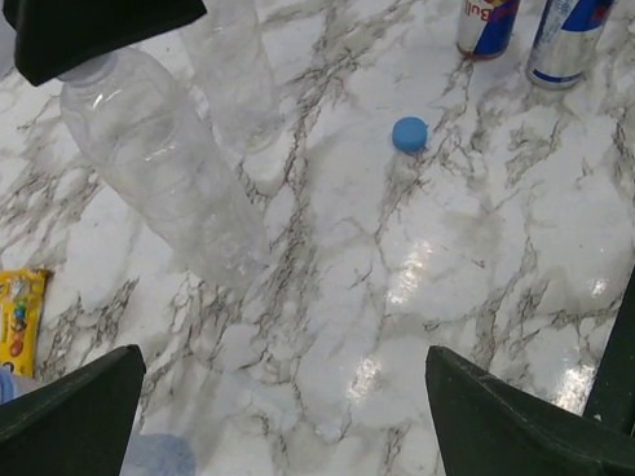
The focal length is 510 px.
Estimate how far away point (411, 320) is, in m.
0.410
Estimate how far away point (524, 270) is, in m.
0.413
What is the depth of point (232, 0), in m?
0.372
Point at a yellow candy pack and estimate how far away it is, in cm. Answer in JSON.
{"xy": [13, 294], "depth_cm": 44.7}
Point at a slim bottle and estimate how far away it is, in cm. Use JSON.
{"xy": [128, 114], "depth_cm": 24.6}
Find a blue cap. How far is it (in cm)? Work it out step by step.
Pixel: (410, 129)
Edge pixels: (392, 134), (427, 134)
Span in pixels = 427 - 392 = 35 px
Real span: about 3.2 cm
Distance from the camera = focal length * real span / span in pixels = 510 * 3.2 / 35 = 46.6 cm
